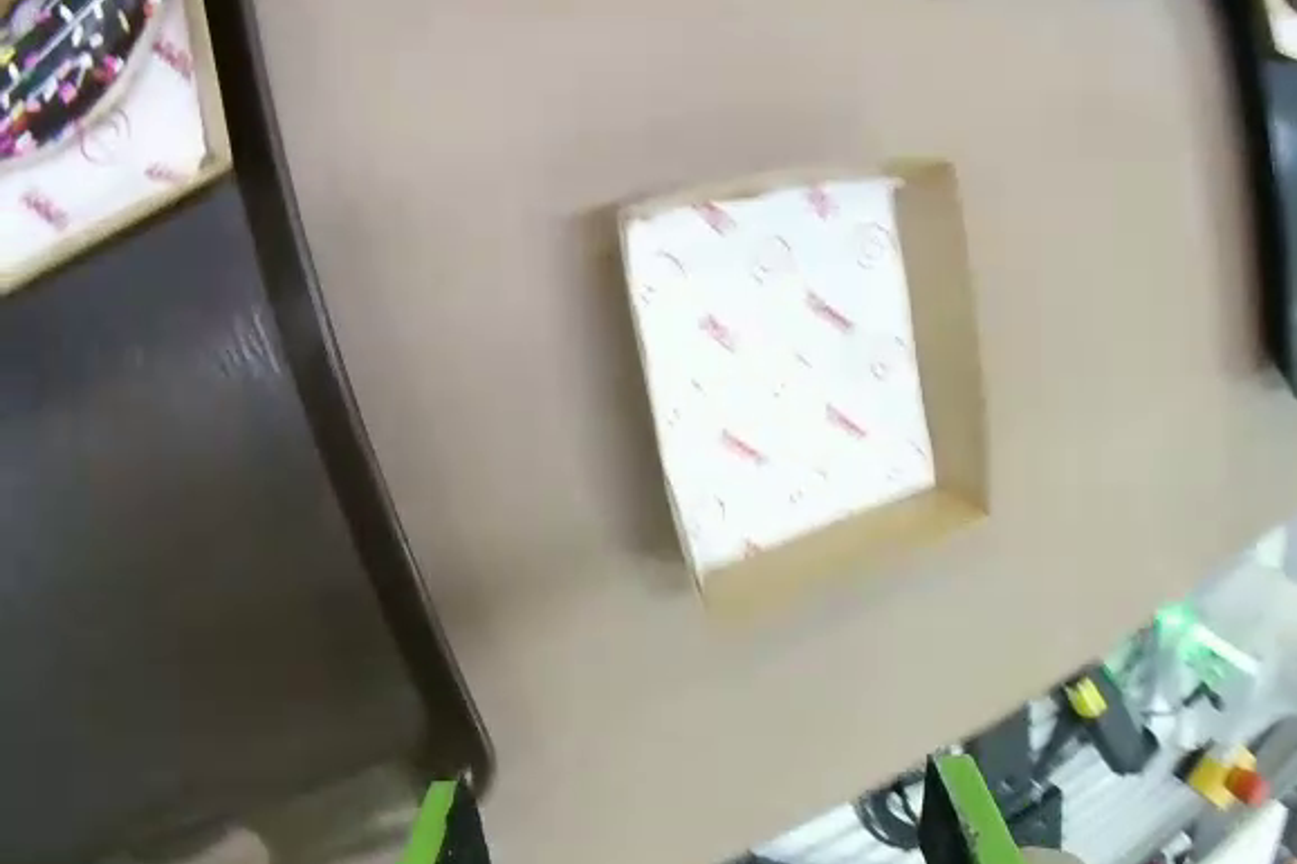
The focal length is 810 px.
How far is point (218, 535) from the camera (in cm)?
23.1
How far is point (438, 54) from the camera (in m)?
0.218
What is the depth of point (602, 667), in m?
0.305
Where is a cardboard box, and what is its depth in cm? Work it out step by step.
Position in the image: (799, 301)
Edges: (781, 174), (852, 567)
Size in the image = √((852 − 781)² + (567 − 174)²) = 399 px
Real size ≈ 15.0 cm
Depth = focal length × real size ÷ size in the image = 810 × 15.0 ÷ 399 = 30.5 cm
